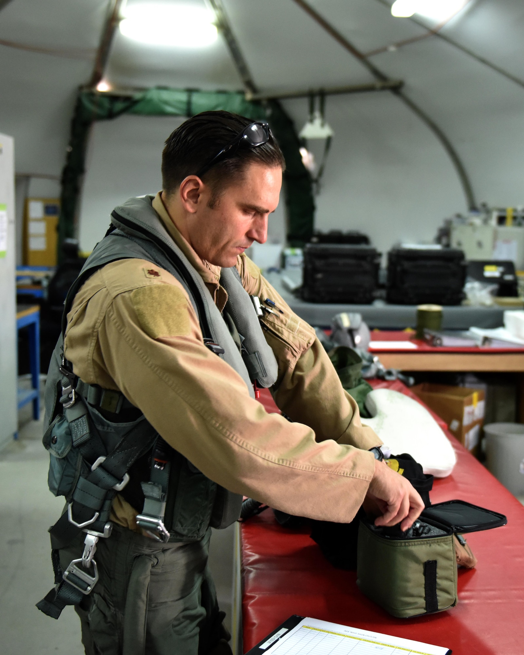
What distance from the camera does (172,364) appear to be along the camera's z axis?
2.95ft

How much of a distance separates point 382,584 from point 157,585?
1.50 ft

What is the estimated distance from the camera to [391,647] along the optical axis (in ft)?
3.45

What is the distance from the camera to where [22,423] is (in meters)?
4.33

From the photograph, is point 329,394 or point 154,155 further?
point 154,155

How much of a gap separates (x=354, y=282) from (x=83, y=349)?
336cm

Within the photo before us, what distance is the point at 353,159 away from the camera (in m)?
7.73

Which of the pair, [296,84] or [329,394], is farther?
[296,84]

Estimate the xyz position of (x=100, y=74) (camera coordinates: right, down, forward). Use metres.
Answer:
(-1.99, -3.12, 7.06)

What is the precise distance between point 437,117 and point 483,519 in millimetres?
6577

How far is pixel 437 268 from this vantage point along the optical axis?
13.8 ft

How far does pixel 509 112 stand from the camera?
19.1 ft

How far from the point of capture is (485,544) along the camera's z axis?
150cm

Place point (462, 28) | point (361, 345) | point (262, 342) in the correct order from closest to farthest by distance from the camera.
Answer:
point (262, 342) → point (361, 345) → point (462, 28)

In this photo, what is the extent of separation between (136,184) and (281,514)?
6912mm

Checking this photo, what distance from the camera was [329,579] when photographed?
52.1 inches

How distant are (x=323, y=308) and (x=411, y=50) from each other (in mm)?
3383

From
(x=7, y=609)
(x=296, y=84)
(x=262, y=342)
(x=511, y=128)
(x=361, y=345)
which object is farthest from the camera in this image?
(x=296, y=84)

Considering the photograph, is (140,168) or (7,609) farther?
(140,168)

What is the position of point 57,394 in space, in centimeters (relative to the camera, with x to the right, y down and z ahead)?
(-43, 14, 119)

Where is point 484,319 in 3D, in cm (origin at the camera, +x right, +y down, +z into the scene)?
(164, -6, 421)

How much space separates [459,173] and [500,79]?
1.99m

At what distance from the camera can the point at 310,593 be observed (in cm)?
126
